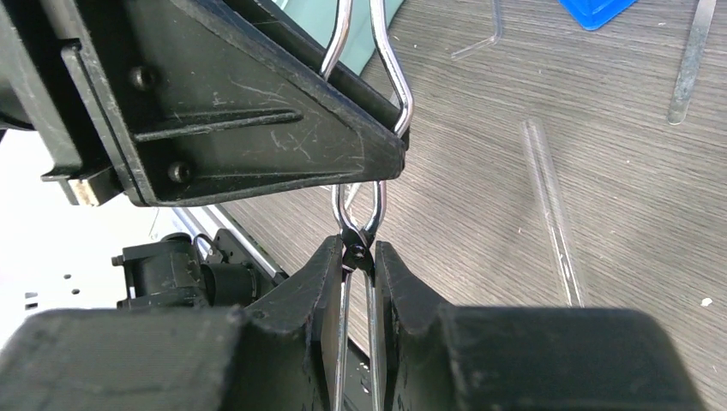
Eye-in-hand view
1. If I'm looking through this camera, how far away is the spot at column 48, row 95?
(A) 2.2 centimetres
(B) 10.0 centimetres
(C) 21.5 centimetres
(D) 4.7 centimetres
B
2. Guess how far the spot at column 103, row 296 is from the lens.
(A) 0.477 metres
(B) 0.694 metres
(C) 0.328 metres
C
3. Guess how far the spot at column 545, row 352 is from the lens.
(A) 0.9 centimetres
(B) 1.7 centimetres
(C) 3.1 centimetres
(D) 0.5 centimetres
C
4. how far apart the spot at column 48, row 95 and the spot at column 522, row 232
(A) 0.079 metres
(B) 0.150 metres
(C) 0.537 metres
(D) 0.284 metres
D
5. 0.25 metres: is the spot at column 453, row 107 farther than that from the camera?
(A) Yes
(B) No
A
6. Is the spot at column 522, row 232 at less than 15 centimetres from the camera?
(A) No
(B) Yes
A
